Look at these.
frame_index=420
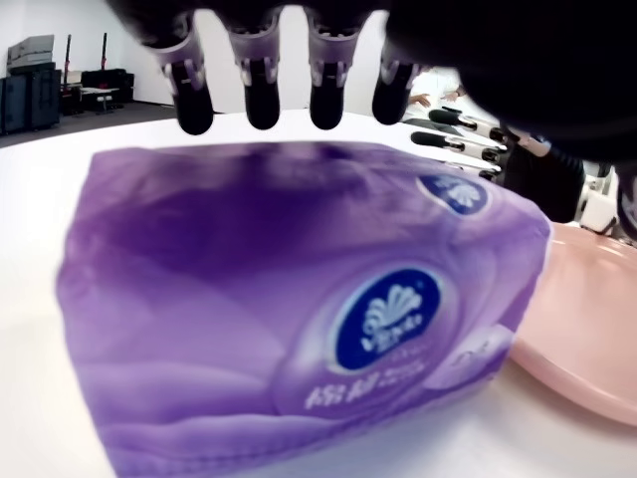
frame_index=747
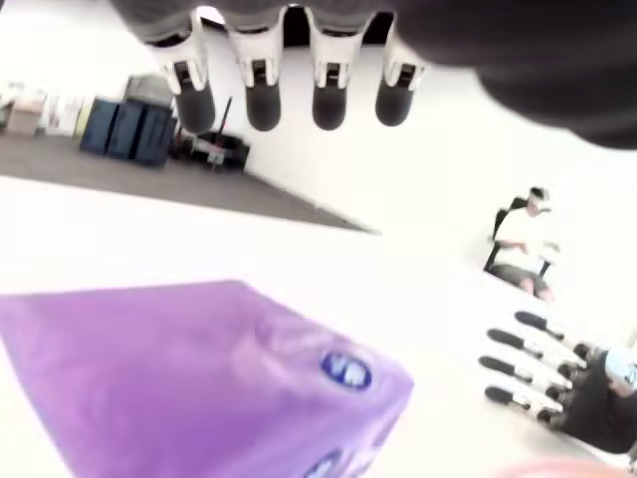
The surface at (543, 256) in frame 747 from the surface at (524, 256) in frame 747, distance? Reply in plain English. About 20.5 cm, straight-line.
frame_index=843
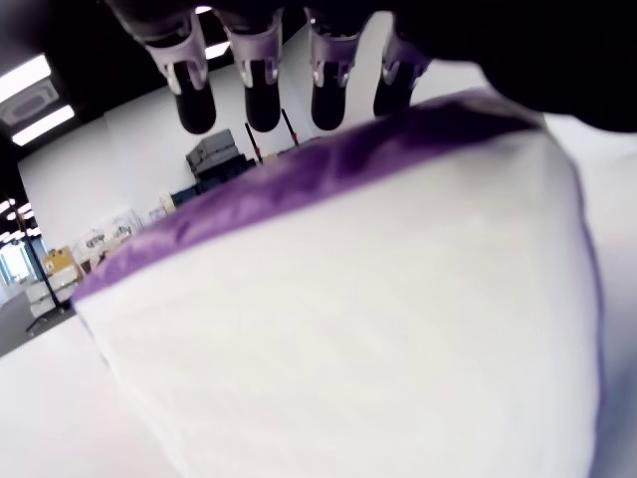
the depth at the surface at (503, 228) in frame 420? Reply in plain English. Its depth is about 8.9 cm.
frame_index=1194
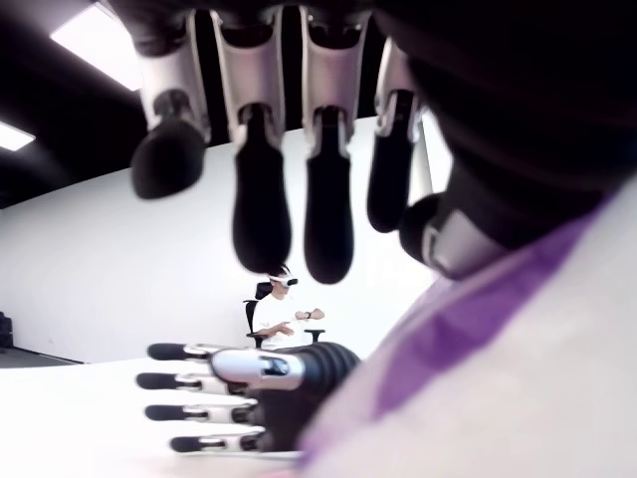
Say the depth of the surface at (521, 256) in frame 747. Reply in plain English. Estimated at 273.4 cm.
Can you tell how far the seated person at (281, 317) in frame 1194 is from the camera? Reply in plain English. The seated person at (281, 317) in frame 1194 sits about 308.6 cm away.
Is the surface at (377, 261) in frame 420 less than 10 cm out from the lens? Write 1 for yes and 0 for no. 1
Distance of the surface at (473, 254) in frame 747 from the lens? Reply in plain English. Roughly 329.0 cm from the viewpoint.
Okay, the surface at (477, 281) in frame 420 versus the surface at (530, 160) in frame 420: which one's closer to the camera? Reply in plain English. The surface at (477, 281) in frame 420 is closer.
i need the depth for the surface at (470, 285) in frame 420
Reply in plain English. 8.3 cm from the camera.
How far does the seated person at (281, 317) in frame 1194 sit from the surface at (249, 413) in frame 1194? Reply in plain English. They're about 290.4 cm apart.
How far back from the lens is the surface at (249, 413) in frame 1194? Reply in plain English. Estimated at 22.9 cm.
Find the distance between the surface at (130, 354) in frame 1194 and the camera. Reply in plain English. 354.3 cm or so.
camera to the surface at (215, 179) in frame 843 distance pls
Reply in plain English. Close to 424.8 cm.
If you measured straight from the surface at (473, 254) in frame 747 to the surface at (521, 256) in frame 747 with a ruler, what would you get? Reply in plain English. roughly 58.4 cm
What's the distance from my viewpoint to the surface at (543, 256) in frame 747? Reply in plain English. Depth: 275.9 cm.
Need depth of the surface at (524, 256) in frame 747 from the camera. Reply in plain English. Estimated at 273.2 cm.
